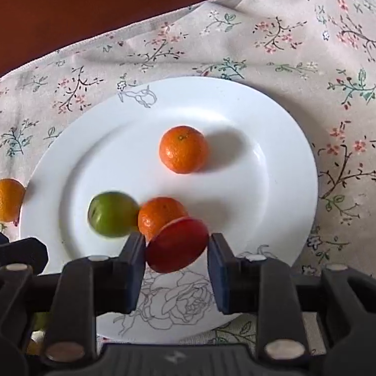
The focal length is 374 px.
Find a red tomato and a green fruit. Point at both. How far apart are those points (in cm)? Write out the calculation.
Red tomato: pixel (176, 243), depth ≈ 14.0 cm
Green fruit: pixel (112, 214), depth ≈ 21.8 cm
Difference across the image ≈ 3.8 cm
Depth difference = 21.8 - 14.0 = 7.8 cm
Distance = sqrt(difference across the image^2 + depth difference^2) = sqrt(3.8^2 + 7.8^2) = 8.7 cm
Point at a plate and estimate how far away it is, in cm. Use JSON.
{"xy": [260, 138], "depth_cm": 24.9}
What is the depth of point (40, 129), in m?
0.332
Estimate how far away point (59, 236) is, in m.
0.241
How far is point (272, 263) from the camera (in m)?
0.095
